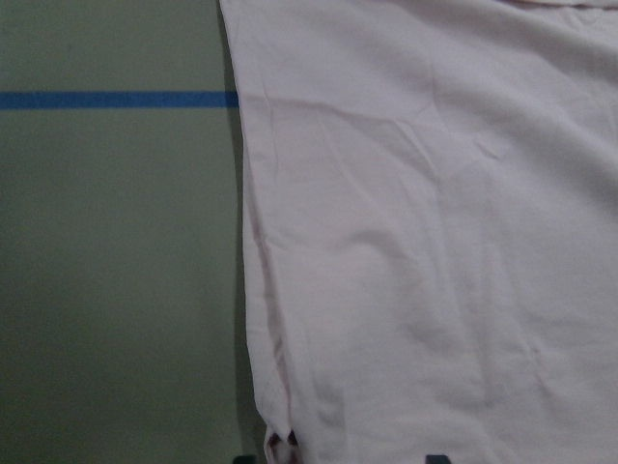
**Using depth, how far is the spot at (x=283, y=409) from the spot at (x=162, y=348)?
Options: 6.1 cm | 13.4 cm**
6.1 cm

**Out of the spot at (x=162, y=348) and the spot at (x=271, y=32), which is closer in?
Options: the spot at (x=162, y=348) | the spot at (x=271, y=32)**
the spot at (x=162, y=348)

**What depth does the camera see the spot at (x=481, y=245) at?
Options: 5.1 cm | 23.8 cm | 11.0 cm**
23.8 cm

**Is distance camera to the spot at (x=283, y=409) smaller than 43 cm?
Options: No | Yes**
Yes

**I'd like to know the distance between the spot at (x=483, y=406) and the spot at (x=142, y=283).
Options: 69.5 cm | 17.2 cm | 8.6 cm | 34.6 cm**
17.2 cm

